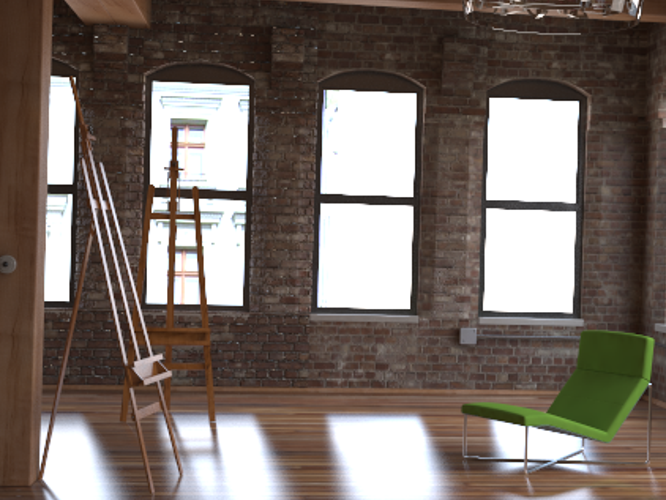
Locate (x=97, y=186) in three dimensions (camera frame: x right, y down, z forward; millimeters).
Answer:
(-1228, -332, 7578)

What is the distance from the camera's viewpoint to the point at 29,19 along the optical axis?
741cm

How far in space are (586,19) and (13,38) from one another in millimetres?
2952

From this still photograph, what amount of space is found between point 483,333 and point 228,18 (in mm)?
3533

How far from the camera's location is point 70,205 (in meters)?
12.4

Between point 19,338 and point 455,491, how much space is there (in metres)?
2.38

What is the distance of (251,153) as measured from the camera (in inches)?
490

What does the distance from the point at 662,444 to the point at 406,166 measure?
4142 mm

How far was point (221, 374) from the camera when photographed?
484 inches

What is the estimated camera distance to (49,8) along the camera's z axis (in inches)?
299

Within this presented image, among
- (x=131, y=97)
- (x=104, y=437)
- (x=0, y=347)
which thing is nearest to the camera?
(x=0, y=347)

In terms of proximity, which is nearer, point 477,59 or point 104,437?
point 104,437

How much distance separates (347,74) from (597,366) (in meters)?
4.68

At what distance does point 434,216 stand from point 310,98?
1498 millimetres

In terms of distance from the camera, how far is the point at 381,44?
12.3 meters

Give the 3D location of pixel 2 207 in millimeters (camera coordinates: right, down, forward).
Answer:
(-1671, -217, 7413)

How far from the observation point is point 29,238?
7416 millimetres

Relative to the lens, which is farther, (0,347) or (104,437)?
(104,437)

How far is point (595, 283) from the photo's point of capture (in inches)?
490

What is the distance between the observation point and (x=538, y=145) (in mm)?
12585

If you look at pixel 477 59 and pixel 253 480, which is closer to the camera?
pixel 253 480

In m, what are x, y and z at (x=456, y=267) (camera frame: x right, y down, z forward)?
(1.10, 0.15, 12.37)

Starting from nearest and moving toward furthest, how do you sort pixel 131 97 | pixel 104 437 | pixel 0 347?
pixel 0 347
pixel 104 437
pixel 131 97
